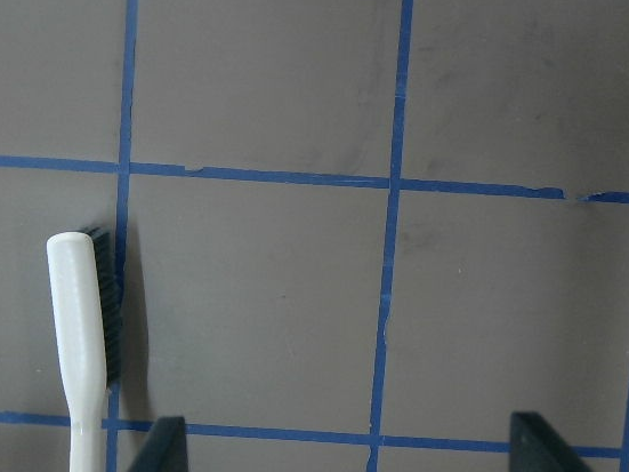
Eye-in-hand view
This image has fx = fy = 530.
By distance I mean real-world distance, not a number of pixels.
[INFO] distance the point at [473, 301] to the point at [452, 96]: 18.5 centimeters
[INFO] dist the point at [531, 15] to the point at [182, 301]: 40.2 centimeters
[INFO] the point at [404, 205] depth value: 47.6 centimeters
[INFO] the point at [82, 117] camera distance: 46.9 centimeters
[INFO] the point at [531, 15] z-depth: 46.1 centimeters
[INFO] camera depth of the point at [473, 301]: 48.4 centimeters
